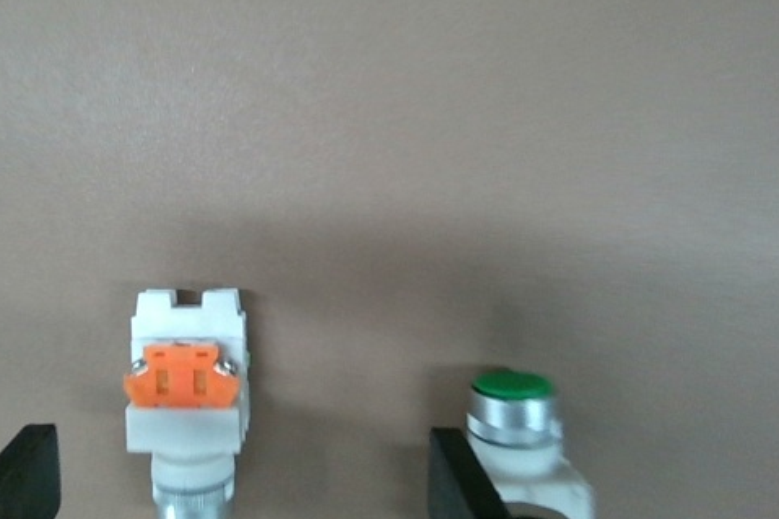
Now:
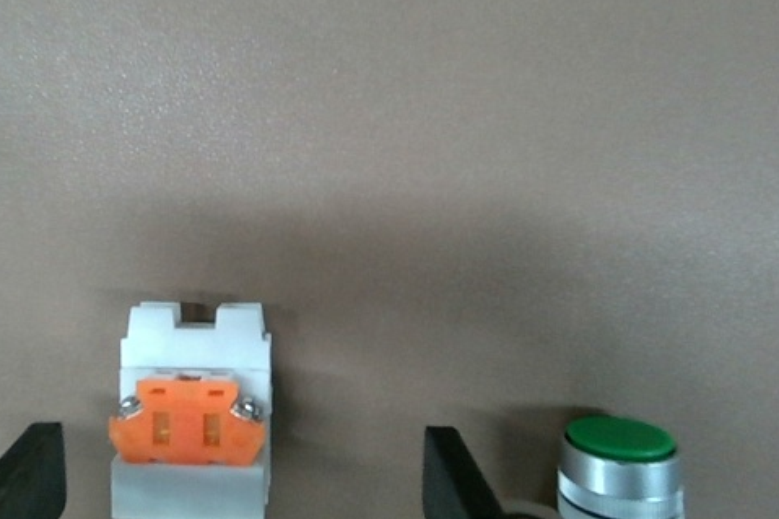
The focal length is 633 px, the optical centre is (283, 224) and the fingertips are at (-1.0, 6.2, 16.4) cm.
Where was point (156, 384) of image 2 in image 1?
[158, 349]
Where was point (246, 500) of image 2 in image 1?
[227, 435]
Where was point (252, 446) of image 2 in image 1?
[231, 394]
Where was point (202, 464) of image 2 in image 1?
[193, 408]
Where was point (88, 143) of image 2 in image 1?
[103, 169]
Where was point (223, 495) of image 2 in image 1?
[210, 431]
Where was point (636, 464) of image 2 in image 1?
[522, 403]
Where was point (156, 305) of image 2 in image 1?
[158, 291]
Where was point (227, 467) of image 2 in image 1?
[212, 410]
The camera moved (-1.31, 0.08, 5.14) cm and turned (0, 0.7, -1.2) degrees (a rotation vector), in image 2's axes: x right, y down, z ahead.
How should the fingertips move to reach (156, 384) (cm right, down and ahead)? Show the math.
Same point in image 1: (158, 349)
Lens distortion: small
Without the rotation = (158, 349) rotated by (0, -0.7, 1.2) degrees = (147, 347)
Shift in y = 347 - 384 = -37 px
Pixels from centre = 347 - 224 = 123 px
Depth = (focal length * move down - pixels from centre * move ahead) / shift = (633 * 0.08 - 123 * 5.14) / (-37) = (50.64 - 632.22) / (-37) = -581.58 / (-37) = 15.7 cm
Right of the camera = (x - centre x) * depth / focal length = (156 - 283) * 15.7 / 633 = -3.1 cm
Down from the camera = (y - centre y) * depth / focal length = (384 - 224) * 15.7 / 633 = 4.0 cm
From the fingertips = (right, down, depth) - fingertips = (-3.1, 4.0, 15.7) - (-1.0, 6.2, 16.4) = (-2.1, -2.2, -0.7) cm
Is that point where the fingertips would close? no
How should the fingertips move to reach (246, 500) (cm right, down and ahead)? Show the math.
Same point in image 1: (227, 435)
Lens distortion: small
Without the rotation = (227, 435) rotated by (0, -0.7, 1.2) degrees = (215, 434)
Shift in y = 434 - 500 = -66 px
Pixels from centre = 434 - 224 = 210 px
Depth = (focal length * move down - pixels from centre * move ahead) / shift = (633 * 0.08 - 210 * 5.14) / (-66) = (50.64 - 1079.4) / (-66) = -1028.76 / (-66) = 15.6 cm
Right of the camera = (x - centre x) * depth / focal length = (246 - 283) * 15.6 / 633 = -0.9 cm
Down from the camera = (y - centre y) * depth / focal length = (500 - 224) * 15.6 / 633 = 6.8 cm
From the fingertips = (right, down, depth) - fingertips = (-0.9, 6.8, 15.6) - (-1.0, 6.2, 16.4) = (0.1, 0.6, -0.8) cm
Is that point where the fingertips would close? yes
